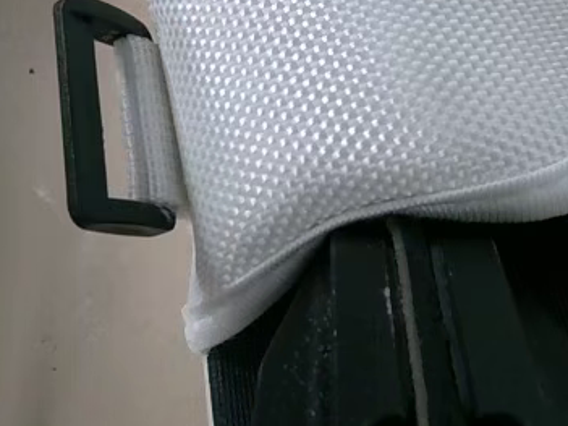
**How far does the camera sit from the point at (284, 366)?**
The camera depth at the point at (284, 366) is 2.5 inches.

**The point at (351, 101) — depth?**
From the lens, the point at (351, 101) is about 3.0 inches away.

**How much is the distance from the point at (377, 240) to the point at (560, 383)?**
A string stretched from the point at (377, 240) to the point at (560, 383) would measure 0.9 inches.

**If you stretched a string from the point at (284, 366) straight to the point at (335, 261), how long would it be?**
Taking depth into account, the point at (284, 366) and the point at (335, 261) are 0.5 inches apart.

